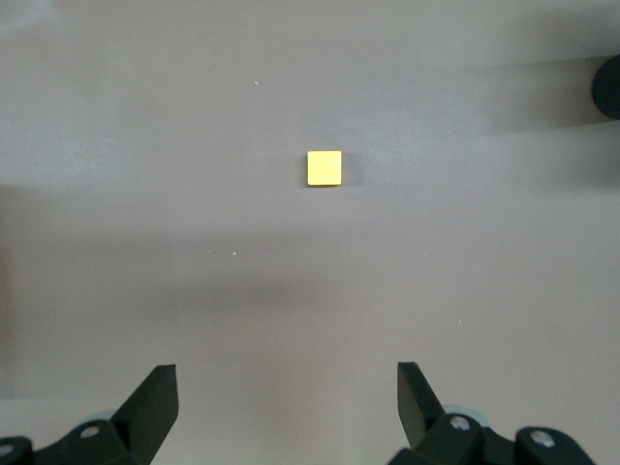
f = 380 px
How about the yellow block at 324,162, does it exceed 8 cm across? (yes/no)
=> No.
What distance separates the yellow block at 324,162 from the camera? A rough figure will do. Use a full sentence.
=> From the viewpoint of this photo, the yellow block at 324,162 is 55 cm away.
